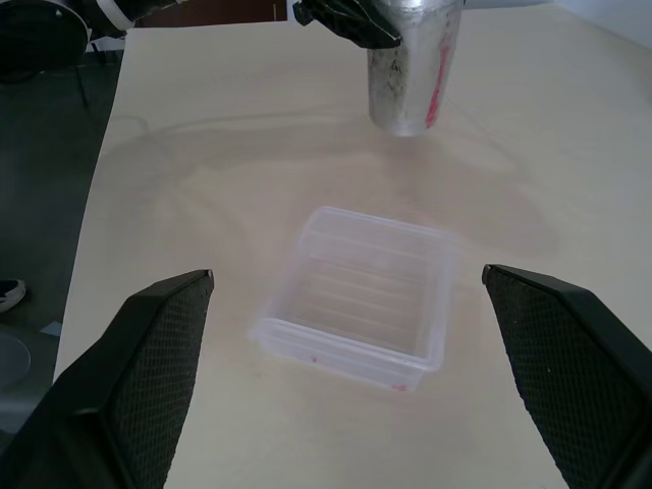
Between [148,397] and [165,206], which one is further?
[165,206]

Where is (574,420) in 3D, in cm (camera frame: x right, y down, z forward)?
(4.4, 3.0, 6.7)

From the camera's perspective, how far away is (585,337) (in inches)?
2.58

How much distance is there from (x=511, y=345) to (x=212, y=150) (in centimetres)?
36.5

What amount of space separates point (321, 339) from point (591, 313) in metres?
0.18

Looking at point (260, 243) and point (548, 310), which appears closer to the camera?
point (548, 310)

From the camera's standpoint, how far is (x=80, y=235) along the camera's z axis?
0.31 meters

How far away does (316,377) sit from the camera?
0.23 metres

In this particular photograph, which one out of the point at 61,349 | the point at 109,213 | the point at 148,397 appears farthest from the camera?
the point at 109,213

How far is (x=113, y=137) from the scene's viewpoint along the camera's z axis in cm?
41.3

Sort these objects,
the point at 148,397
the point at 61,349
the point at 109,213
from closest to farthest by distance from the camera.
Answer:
1. the point at 148,397
2. the point at 61,349
3. the point at 109,213

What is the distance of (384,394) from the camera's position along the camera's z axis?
22.3cm

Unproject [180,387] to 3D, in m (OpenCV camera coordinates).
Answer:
(-0.027, 0.028, 0.079)

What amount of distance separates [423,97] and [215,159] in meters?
0.20

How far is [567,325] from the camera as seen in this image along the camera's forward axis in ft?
0.23

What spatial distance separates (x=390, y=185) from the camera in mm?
367

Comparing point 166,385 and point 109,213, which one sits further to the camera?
point 109,213

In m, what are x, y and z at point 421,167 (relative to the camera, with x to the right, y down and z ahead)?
(0.102, -0.075, 0.392)

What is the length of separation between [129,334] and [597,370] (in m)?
0.07

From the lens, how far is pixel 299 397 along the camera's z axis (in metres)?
0.23

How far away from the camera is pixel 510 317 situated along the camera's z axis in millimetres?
90

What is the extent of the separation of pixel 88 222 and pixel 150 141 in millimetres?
123

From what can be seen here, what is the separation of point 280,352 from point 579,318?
19.5 cm
